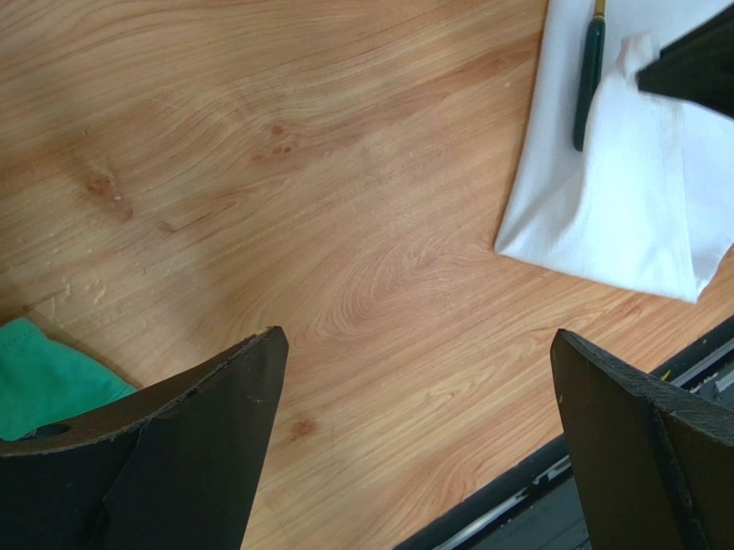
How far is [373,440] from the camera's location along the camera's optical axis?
325 millimetres

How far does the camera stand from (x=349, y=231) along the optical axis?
0.979 ft

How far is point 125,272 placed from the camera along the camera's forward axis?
273mm

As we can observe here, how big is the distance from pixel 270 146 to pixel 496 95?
0.469 ft

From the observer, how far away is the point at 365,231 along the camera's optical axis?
30.0 centimetres

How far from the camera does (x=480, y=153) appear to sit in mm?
310

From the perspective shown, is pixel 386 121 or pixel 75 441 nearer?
pixel 75 441

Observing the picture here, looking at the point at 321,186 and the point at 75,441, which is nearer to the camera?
the point at 75,441

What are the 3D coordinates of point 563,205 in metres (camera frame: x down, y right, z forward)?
(-0.047, 0.134, 0.326)

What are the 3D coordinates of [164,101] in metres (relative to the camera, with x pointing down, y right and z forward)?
(-0.088, -0.102, 0.264)

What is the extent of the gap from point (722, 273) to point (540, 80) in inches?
9.14

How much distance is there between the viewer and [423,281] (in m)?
0.32

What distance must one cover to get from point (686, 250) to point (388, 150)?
0.24m

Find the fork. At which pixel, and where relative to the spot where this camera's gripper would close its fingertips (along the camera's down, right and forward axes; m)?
(589, 80), offset (-0.149, 0.131, 0.165)

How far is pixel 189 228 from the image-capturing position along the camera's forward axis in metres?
0.28

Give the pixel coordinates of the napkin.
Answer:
(614, 217)

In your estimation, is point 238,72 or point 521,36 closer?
point 238,72

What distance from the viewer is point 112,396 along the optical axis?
0.27 meters

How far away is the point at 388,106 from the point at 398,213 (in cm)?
6.3
